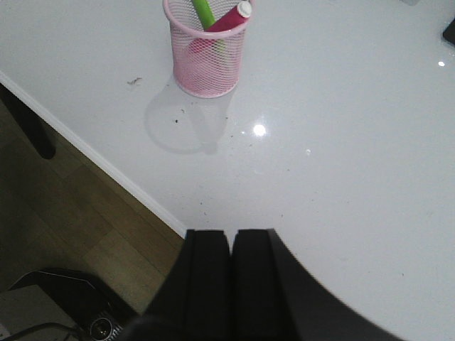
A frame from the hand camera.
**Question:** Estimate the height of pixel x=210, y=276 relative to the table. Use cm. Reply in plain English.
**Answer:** Relative to the table, the height of pixel x=210, y=276 is 23.9 centimeters.

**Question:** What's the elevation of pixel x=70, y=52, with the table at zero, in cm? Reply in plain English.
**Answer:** Pixel x=70, y=52 is 0.0 centimeters above the table.

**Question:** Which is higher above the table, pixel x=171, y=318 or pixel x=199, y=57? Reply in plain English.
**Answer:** The one that's higher is pixel x=171, y=318.

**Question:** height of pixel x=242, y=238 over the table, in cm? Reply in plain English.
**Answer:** Relative to the table, the height of pixel x=242, y=238 is 22.4 centimeters.

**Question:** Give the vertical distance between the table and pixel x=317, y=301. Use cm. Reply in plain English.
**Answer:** Pixel x=317, y=301 is 25.0 centimeters above the table.

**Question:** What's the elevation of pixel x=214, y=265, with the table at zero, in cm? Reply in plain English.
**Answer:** Pixel x=214, y=265 is 23.6 centimeters above the table.

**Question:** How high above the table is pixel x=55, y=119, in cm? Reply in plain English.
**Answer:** Relative to the table, the height of pixel x=55, y=119 is 0.0 centimeters.

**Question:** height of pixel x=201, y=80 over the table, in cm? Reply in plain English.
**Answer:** Measured up from the table, pixel x=201, y=80 is at 2.8 centimeters.

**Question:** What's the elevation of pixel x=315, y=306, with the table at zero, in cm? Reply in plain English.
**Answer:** Measured up from the table, pixel x=315, y=306 is at 25.1 centimeters.

